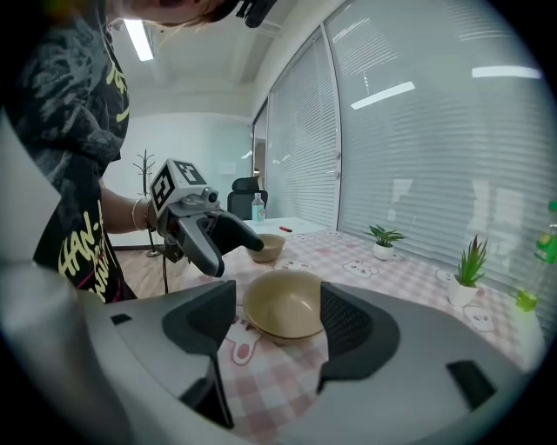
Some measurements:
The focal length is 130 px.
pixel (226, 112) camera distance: 196.7 cm
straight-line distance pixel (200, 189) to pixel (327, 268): 32.0 cm
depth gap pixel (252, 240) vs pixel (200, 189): 4.0 cm
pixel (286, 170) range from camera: 111.7 cm
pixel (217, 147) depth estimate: 201.7 cm
